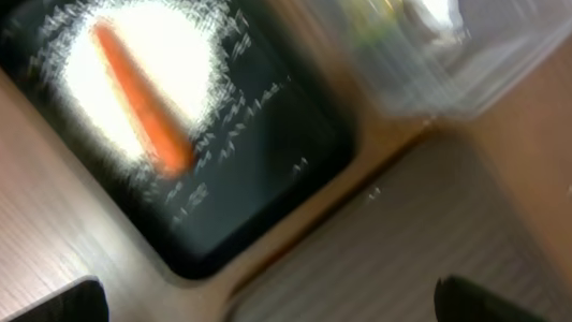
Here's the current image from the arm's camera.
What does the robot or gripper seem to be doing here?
It seems to be moving over the items, perhaps to pick up or place the long orange object on the dark surface.
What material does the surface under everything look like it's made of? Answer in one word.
Wood
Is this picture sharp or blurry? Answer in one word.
Blurry
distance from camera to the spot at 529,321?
I'd estimate 6.9 cm.
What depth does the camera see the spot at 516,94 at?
36.3 cm from the camera.
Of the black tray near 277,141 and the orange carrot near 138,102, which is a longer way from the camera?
The black tray is further.
